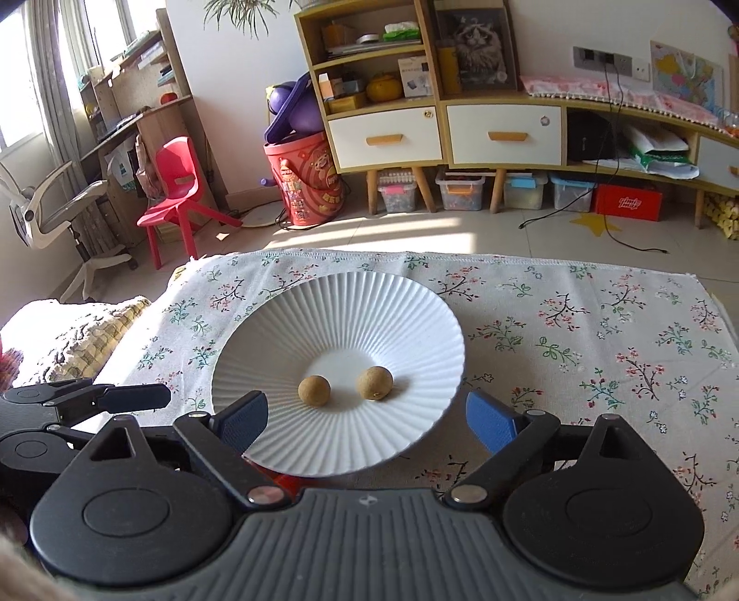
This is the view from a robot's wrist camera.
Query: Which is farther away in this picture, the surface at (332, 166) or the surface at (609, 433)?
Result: surface at (332, 166)
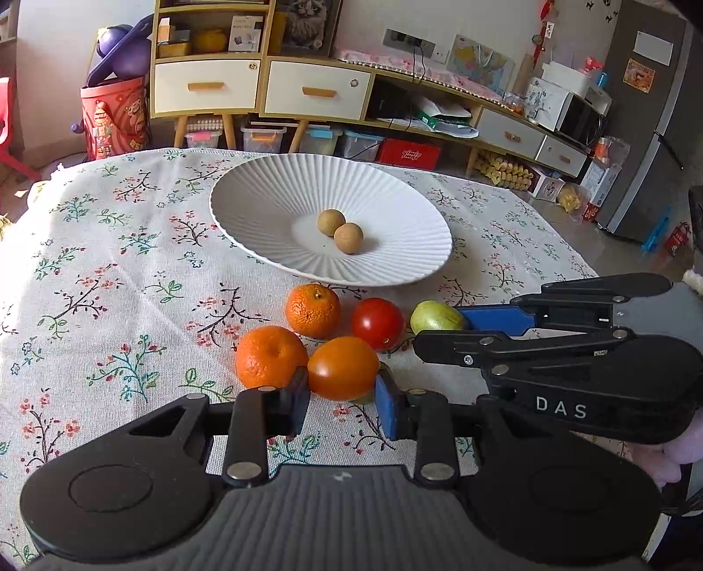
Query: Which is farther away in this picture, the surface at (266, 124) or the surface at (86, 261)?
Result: surface at (266, 124)
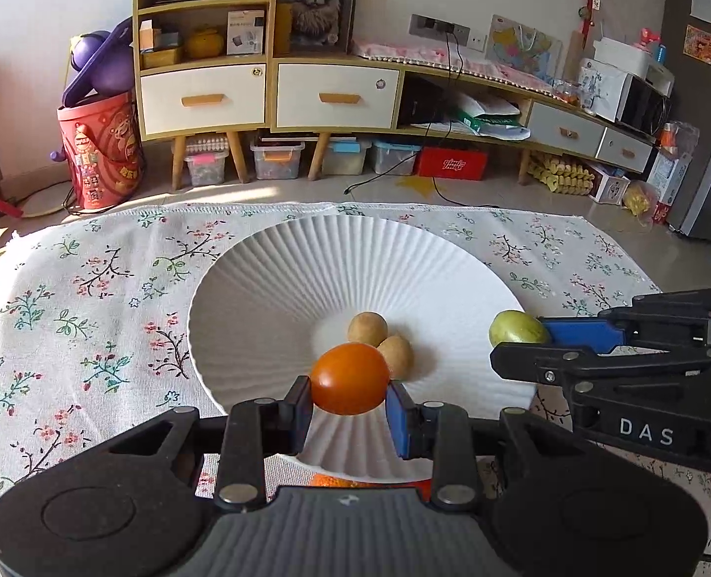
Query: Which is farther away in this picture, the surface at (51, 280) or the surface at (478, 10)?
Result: surface at (478, 10)
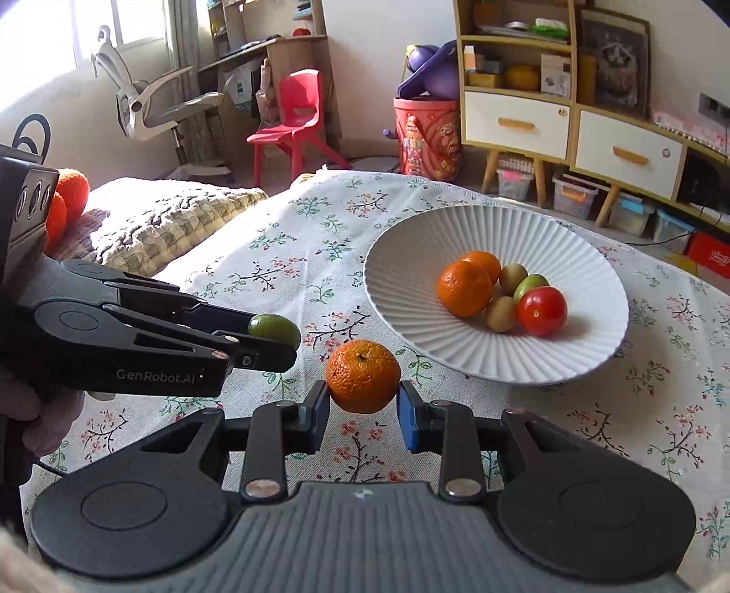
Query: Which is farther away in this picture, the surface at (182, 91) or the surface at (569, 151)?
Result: surface at (182, 91)
